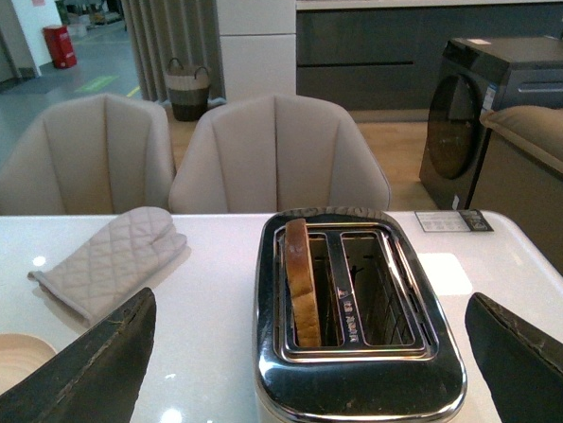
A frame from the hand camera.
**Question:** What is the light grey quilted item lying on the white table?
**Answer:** an oven mitt

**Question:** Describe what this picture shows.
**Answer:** A shiny toaster with a slice of bread in one slot stands on a white table beside an oven mitt, with padded chairs and a dark washing machine behind and black gripper fingers at the sides.

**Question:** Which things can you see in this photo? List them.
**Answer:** toaster, slice of bread, oven mitt, table, chairs, basket, washing machine, red object

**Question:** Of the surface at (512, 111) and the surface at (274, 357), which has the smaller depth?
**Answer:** the surface at (274, 357)

